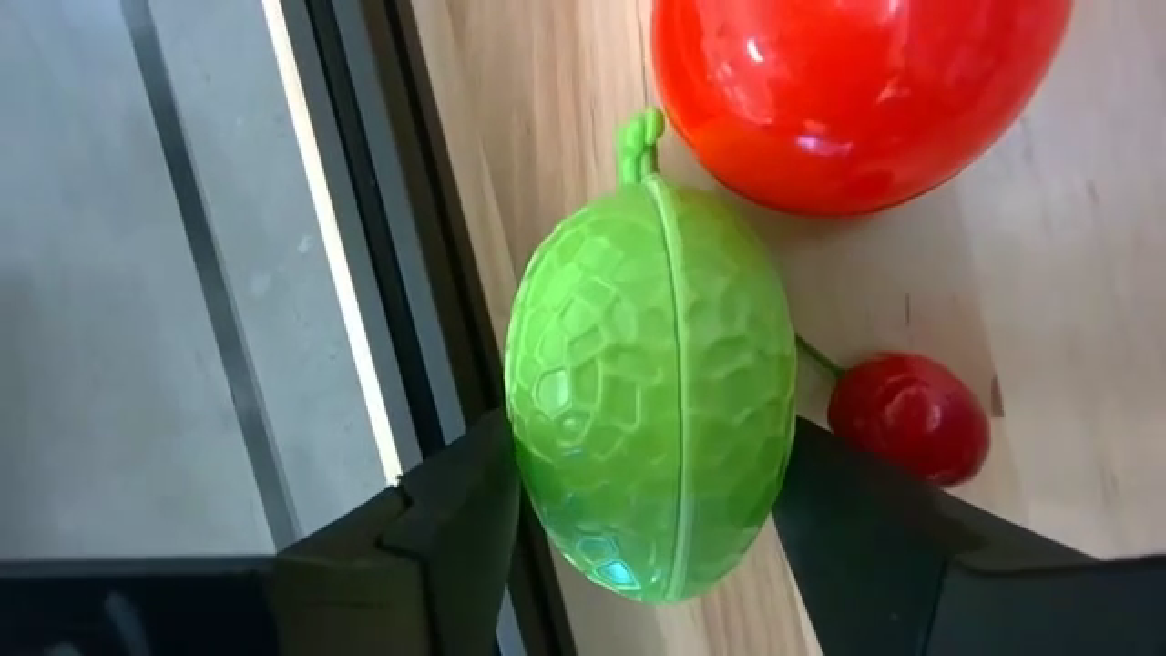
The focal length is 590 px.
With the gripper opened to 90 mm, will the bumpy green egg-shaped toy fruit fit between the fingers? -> yes
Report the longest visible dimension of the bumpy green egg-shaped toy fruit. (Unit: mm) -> about 79 mm
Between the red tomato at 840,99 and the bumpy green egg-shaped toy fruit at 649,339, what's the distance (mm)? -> about 38 mm
